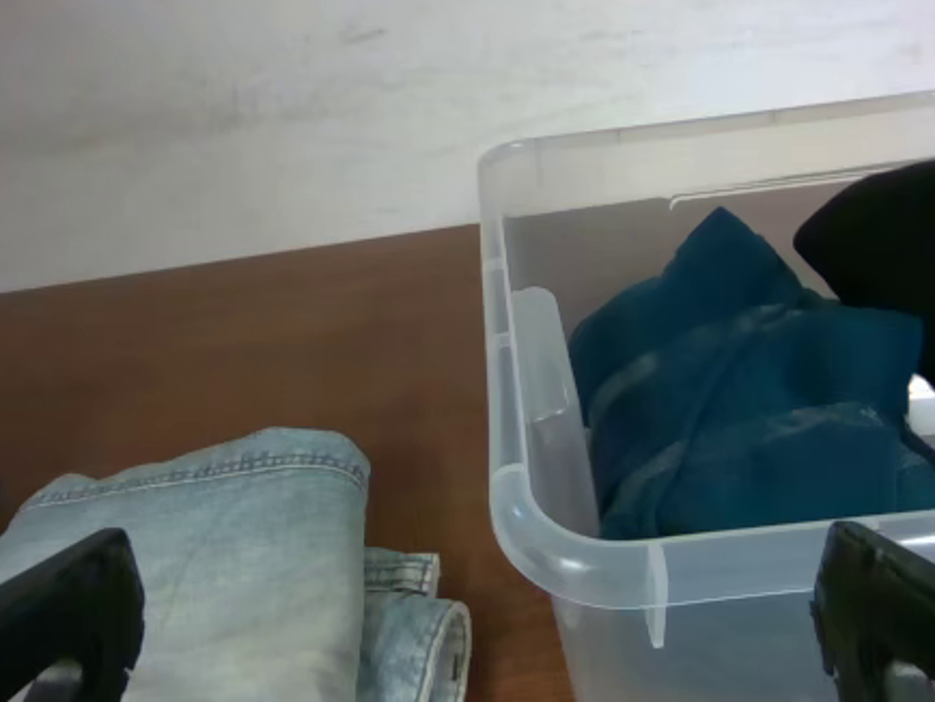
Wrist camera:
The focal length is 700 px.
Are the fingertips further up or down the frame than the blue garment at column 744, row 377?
The fingertips are further down in the frame.
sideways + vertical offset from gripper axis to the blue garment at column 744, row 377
Shift 0.103 meters right and 0.071 meters down.
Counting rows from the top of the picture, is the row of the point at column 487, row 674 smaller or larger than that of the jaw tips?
The row number is larger for the point at column 487, row 674.
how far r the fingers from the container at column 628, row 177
0.288 meters in a straight line.
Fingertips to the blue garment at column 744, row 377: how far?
0.209 meters.
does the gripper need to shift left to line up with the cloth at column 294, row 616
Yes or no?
yes
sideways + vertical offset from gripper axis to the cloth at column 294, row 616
It's 0.066 meters left and 0.129 meters down in the gripper's frame.
